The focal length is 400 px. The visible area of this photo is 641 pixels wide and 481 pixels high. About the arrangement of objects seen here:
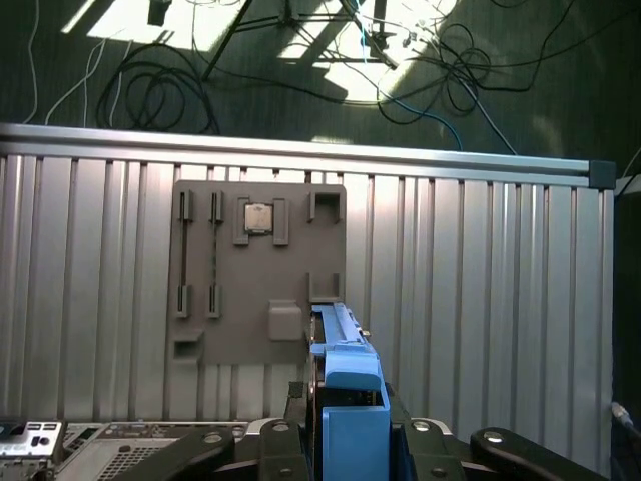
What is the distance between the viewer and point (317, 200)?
484 mm

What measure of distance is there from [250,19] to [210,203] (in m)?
1.138

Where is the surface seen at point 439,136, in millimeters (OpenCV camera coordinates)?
(420, -385, 1399)

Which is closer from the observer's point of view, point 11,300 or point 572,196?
point 11,300

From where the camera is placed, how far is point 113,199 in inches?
18.63

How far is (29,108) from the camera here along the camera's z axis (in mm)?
1268

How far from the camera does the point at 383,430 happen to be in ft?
0.377

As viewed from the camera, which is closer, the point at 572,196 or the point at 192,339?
the point at 192,339

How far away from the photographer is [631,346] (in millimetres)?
1351

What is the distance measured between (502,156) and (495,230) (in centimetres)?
9.9

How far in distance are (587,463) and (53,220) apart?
2.440 ft

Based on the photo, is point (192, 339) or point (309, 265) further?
point (309, 265)

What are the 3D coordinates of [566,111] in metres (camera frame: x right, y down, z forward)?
(0.903, -0.492, 1.439)

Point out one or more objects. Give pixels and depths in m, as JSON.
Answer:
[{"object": "disk", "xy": [346, 386], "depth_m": 0.121}, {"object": "small chip", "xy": [258, 216], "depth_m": 0.471}, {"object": "grey fixture plate", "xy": [254, 270], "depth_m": 0.476}]

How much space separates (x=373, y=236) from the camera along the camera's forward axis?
504 millimetres

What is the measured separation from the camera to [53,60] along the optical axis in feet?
4.199

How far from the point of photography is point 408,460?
98mm

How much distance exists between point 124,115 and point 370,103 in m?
0.826
